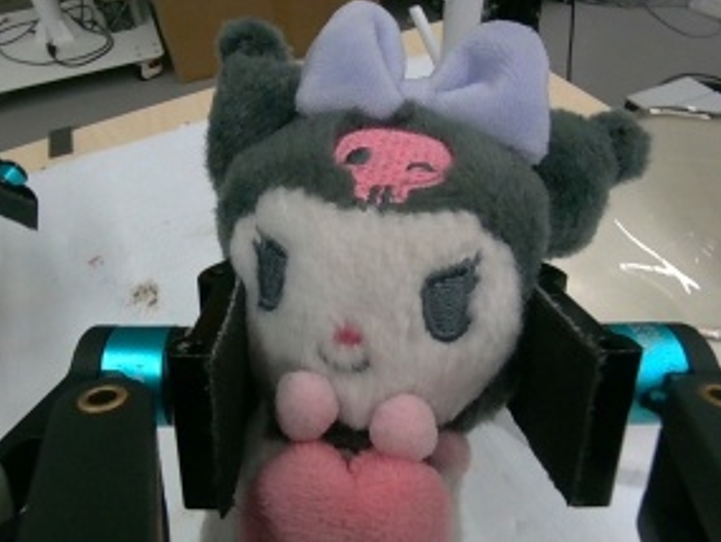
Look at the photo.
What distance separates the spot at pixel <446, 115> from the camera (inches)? 3.3 inches
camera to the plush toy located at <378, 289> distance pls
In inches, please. 2.9 inches
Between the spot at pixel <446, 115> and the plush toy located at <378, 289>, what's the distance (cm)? 3.0 centimetres
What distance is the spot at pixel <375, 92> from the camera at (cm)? 8.3 centimetres
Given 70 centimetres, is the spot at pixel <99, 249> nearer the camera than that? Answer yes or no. yes
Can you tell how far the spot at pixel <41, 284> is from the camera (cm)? 34.4 centimetres
